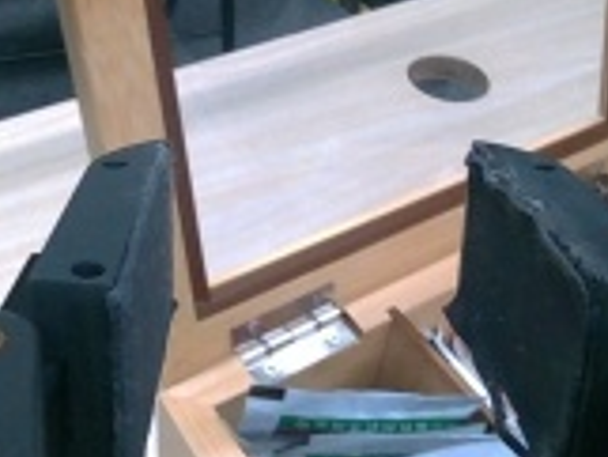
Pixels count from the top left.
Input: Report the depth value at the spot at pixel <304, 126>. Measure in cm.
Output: 24.7 centimetres
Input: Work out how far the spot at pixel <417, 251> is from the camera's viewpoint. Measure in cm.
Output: 28.0 centimetres
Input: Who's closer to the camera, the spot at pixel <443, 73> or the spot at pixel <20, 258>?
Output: the spot at pixel <443, 73>
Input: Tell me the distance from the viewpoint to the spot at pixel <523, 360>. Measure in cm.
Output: 8.8 centimetres
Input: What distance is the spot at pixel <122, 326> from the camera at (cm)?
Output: 7.6 centimetres
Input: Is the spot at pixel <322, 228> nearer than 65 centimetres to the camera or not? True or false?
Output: true
